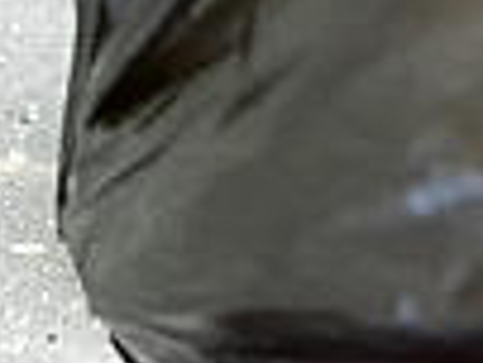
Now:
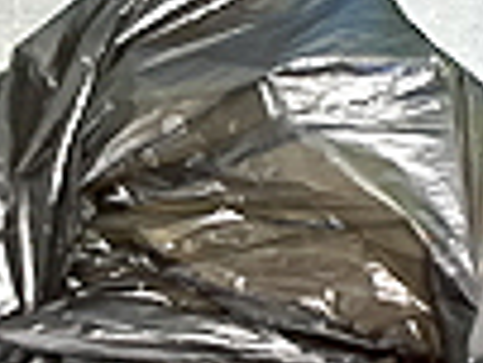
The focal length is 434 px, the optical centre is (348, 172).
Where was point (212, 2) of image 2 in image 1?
out of view
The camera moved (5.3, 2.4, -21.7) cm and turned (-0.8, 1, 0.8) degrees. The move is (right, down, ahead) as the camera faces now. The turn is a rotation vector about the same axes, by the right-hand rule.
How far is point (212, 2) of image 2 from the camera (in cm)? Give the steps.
Same point in image 1: out of view, so can't triangulate
Depth ≈ 15.1 cm
